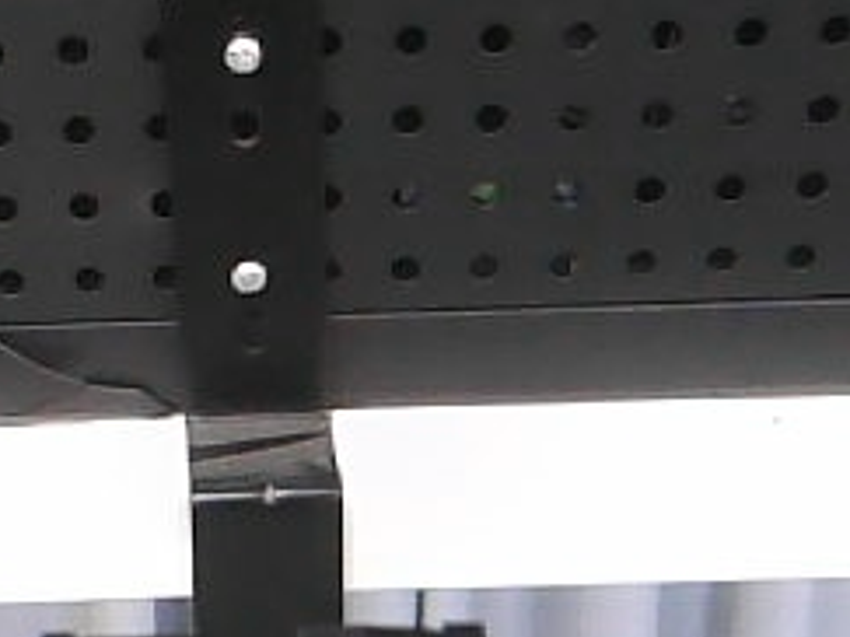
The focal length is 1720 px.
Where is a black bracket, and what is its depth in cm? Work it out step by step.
Pixel: (246, 103)
Endpoints: (185, 345), (325, 339)
Size in pixels = sqrt((325 - 185)^2 + (345 - 339)^2) = 140 px
Actual size: about 2.8 cm
Depth = focal length * actual size / size in pixels = 1720 * 2.8 / 140 = 34.4 cm
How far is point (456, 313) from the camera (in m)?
0.35
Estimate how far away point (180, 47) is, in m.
0.32
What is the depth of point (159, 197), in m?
0.34
